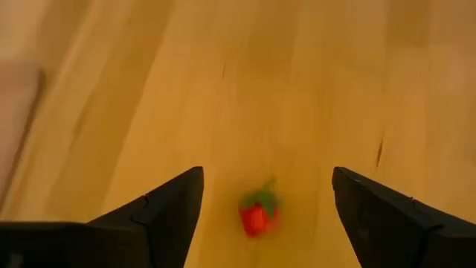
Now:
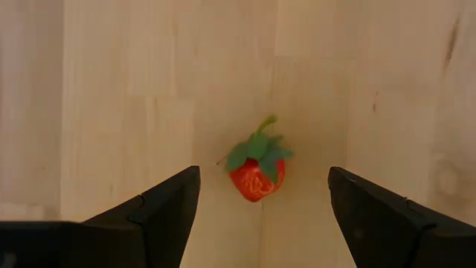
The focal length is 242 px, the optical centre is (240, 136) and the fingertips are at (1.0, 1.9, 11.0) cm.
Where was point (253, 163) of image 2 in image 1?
[259, 206]
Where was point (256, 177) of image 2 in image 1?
[260, 216]
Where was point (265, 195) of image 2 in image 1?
[264, 231]
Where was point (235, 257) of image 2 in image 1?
out of view
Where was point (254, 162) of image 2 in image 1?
[259, 205]
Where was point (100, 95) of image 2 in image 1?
[153, 146]
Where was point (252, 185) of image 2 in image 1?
[256, 222]
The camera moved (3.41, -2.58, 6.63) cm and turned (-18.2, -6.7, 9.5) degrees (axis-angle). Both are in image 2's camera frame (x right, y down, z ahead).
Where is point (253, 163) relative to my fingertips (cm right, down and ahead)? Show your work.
Match in image 1: (259, 206)
Lens distortion: small
With the camera's turn undone = (259, 206) rotated by (18.2, 6.7, -9.5) degrees = (292, 122)
Disparity in y = 122 − 163 = -41 px
Pixels from centre = 122 − 136 = -14 px
Depth = (focal length × move down − pixels from centre × move ahead) / disparity = (242 × (-2.58) − (-14) × 6.63) / (-41) = (-624.36 − (-92.82)) / (-41) = -531.54 / (-41) = 13.0 cm
Right of the camera = (x − centre x) × depth / focal length = (253 − 240) × 13.0 / 242 = 0.7 cm
Down from the camera = (y − centre y) × depth / focal length = (163 − 136) × 13.0 / 242 = 1.5 cm
From the fingertips = (right, down, depth) − fingertips = (0.7, 1.5, 13.0) − (1.0, 1.9, 11.0) = (-0.3, -0.4, 2.0) cm
Between the fingers? no
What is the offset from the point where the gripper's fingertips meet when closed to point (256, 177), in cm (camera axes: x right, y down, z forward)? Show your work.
Match in image 1: (260, 216)
Lens distortion: small
With the camera's turn undone = (260, 216) rotated by (18.2, 6.7, -9.5) degrees = (294, 131)
Disparity in y = 131 − 177 = -46 px
Pixels from centre = 131 − 136 = -5 px
Depth = (focal length × move down − pixels from centre × move ahead) / disparity = (242 × (-2.58) − (-5) × 6.63) / (-46) = (-624.36 − (-33.15)) / (-46) = -591.21 / (-46) = 12.9 cm
Right of the camera = (x − centre x) × depth / focal length = (256 − 240) × 12.9 / 242 = 0.9 cm
Down from the camera = (y − centre y) × depth / focal length = (177 − 136) × 12.9 / 242 = 2.2 cm
From the fingertips = (right, down, depth) − fingertips = (0.9, 2.2, 12.9) − (1.0, 1.9, 11.0) = (-0.1, 0.3, 1.9) cm
Between the fingers? no
